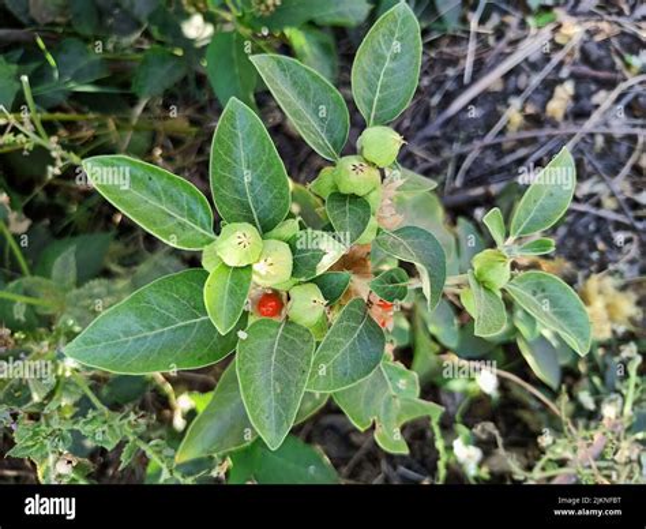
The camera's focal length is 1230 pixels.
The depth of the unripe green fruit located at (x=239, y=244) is 38 cm.
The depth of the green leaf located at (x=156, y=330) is 40 cm.
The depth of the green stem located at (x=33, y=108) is 48 cm.
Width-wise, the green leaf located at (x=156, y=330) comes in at 3 cm.
